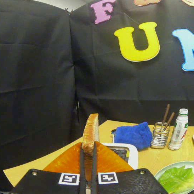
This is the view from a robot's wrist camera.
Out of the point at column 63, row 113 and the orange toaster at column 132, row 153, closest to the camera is the orange toaster at column 132, row 153.
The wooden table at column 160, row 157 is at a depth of 35.5 cm.
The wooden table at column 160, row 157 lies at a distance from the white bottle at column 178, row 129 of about 14.9 cm.
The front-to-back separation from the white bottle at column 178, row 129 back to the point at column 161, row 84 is 27.1 cm.
